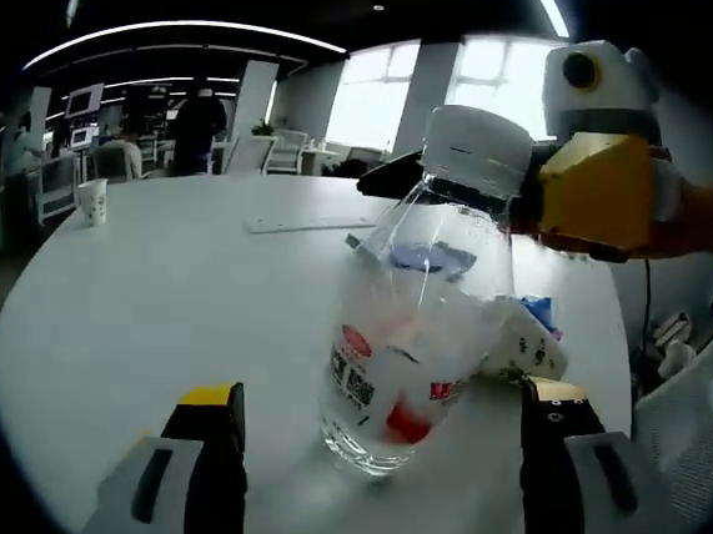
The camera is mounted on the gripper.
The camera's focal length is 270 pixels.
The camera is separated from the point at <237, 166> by 72.1 in.
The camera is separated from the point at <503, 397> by 7.4 in.
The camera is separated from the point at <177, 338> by 7.1 in.
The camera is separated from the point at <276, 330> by 8.8 in.
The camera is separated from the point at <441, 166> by 2.4 in.
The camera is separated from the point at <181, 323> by 7.7 in.
